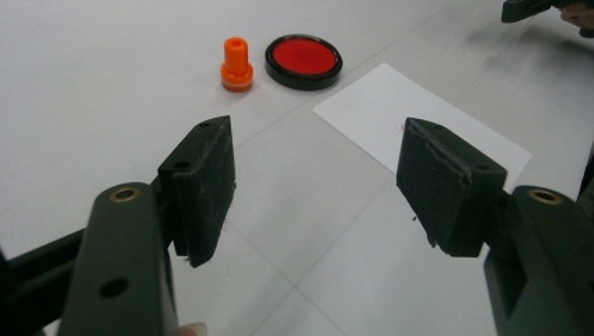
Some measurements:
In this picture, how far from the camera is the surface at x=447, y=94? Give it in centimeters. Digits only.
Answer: 27.8
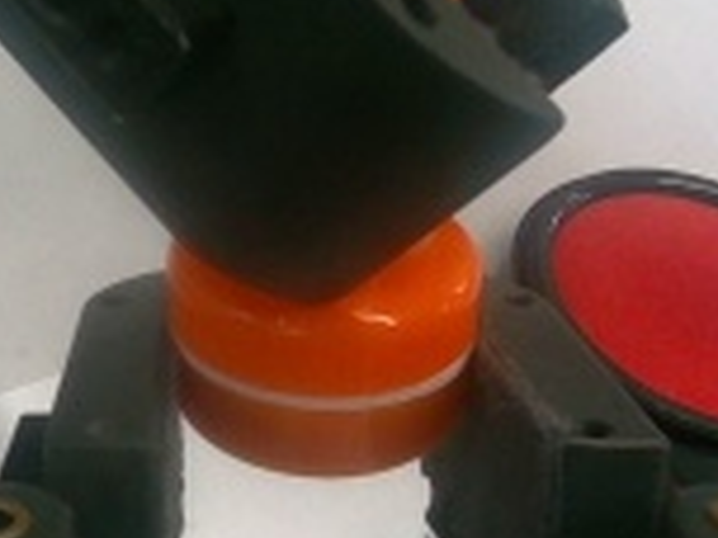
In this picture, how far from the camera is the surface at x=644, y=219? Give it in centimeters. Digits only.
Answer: 20.5
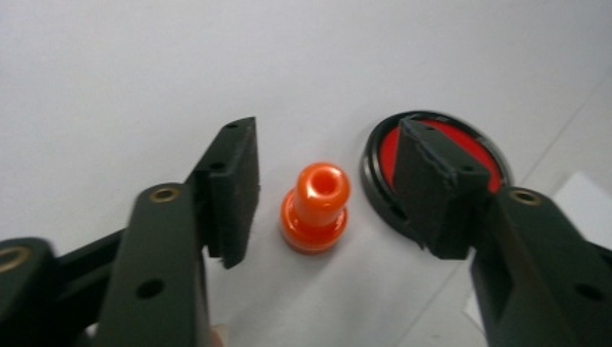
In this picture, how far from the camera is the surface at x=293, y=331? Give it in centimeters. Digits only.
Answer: 10.8
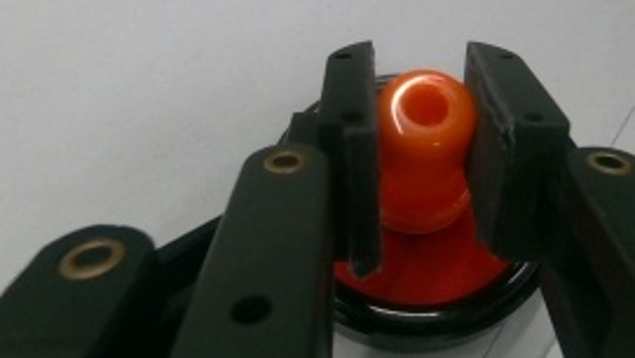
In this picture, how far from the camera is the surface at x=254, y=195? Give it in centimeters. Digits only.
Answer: 6.7
